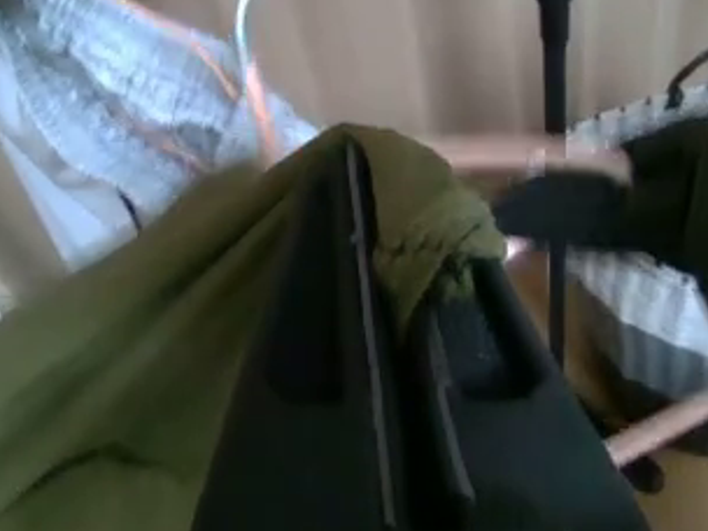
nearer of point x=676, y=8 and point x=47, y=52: point x=47, y=52
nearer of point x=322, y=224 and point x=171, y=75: point x=322, y=224
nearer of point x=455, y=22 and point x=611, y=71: point x=455, y=22
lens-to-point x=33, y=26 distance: 42cm
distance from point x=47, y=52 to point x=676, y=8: 119cm
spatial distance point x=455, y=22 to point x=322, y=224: 97cm
